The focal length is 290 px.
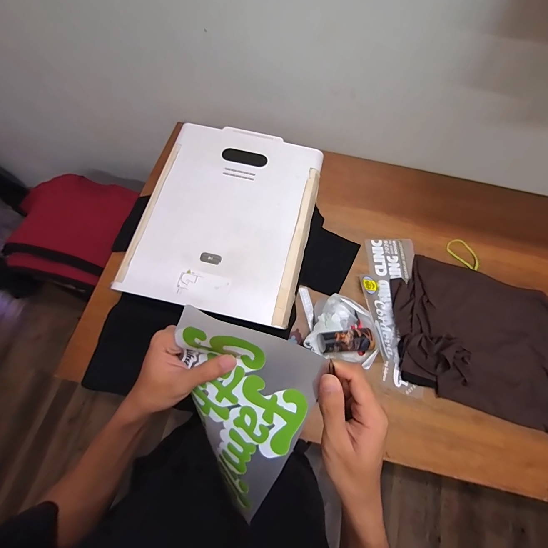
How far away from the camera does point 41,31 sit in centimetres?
111.5

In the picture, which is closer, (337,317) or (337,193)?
(337,317)

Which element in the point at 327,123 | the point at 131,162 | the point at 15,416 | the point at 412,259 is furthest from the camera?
the point at 131,162

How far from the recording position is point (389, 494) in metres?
1.347

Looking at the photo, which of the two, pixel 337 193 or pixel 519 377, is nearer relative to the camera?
pixel 519 377

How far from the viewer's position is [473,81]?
80.4 centimetres

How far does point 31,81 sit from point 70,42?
9.45 inches

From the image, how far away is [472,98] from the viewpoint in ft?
2.736

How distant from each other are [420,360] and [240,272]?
52.0cm

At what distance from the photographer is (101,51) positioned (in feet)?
4.281

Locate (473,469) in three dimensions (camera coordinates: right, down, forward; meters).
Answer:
(0.471, 0.463, 0.678)

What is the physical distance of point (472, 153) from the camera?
3.069ft

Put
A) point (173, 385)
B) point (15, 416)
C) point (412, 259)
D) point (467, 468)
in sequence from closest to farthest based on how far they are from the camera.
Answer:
point (173, 385)
point (467, 468)
point (412, 259)
point (15, 416)

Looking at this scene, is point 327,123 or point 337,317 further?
point 327,123

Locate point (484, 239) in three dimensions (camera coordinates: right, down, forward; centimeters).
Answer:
(68.8, -11.2, 93.8)

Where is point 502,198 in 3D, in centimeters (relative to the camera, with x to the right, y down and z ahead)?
(78.1, -25.8, 98.0)

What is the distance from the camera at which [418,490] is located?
1.327m

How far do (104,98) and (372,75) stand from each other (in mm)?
1311

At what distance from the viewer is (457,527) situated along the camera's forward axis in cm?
131.0

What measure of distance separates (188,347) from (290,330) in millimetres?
517

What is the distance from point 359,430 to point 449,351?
23.64 inches

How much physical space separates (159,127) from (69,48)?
558 millimetres

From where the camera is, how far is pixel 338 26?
83.3 centimetres
